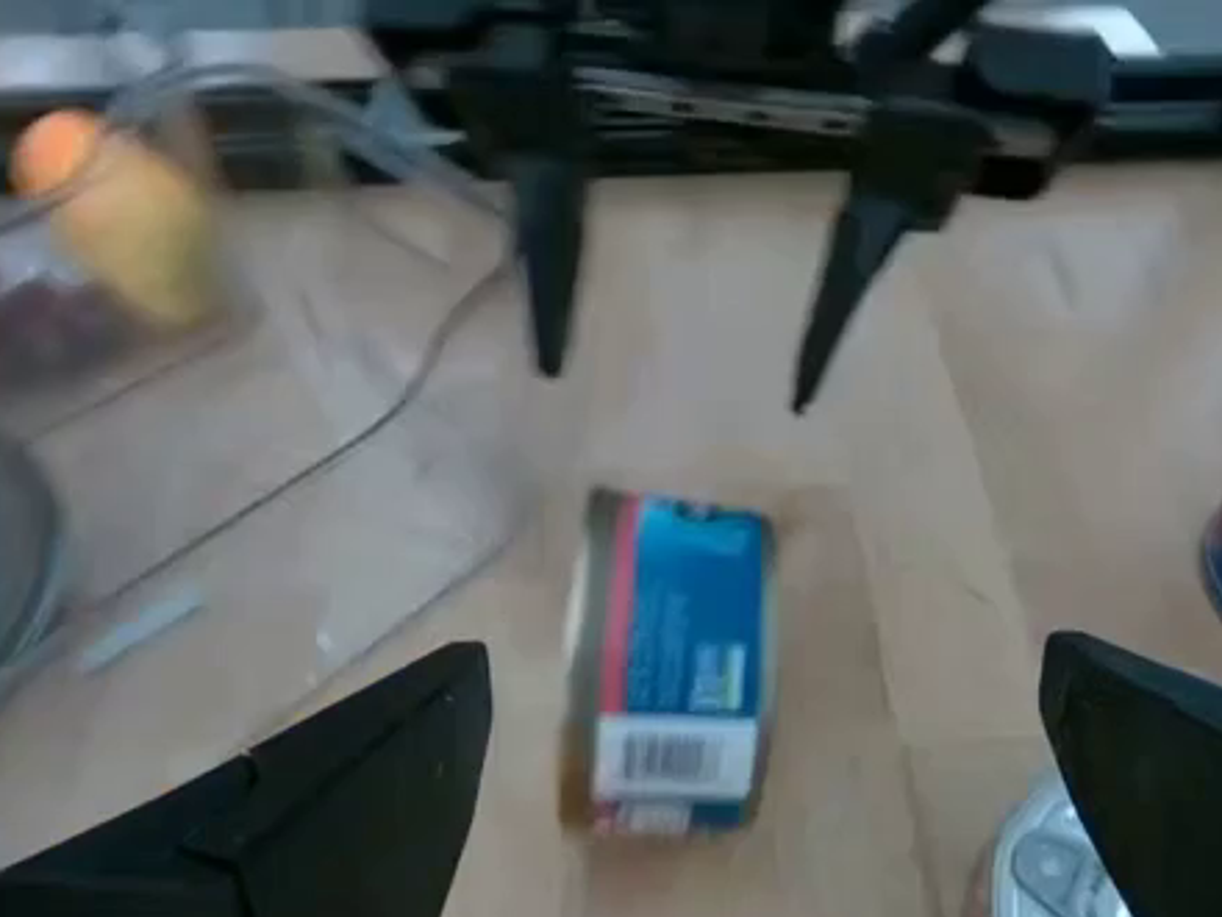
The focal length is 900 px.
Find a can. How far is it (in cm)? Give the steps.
Pixel: (679, 659)
Endpoints: (663, 831), (682, 498)
Size in pixels = √((682 − 663)² + (831 − 498)²) = 334 px
Physical size ≈ 7.4 cm
Depth = focal length × physical size ÷ size in pixels = 900 × 7.4 ÷ 334 = 19.9 cm
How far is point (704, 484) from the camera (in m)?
0.313
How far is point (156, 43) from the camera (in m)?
0.511
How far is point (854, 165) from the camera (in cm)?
21.4
